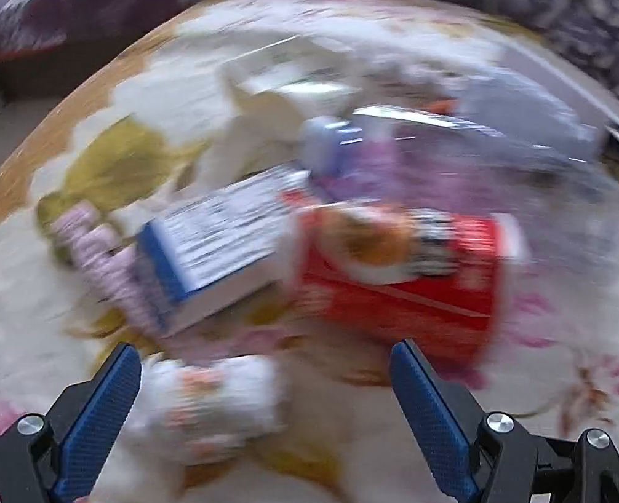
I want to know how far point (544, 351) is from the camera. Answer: Depth: 155 millimeters.
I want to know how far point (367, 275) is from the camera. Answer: Depth: 137 millimeters.
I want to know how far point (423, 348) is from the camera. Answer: Depth: 144 millimeters.
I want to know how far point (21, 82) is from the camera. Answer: Depth: 835 millimeters.
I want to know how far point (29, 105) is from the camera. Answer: Depth: 881 millimeters.
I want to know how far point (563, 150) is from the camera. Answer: Depth: 179 millimeters.
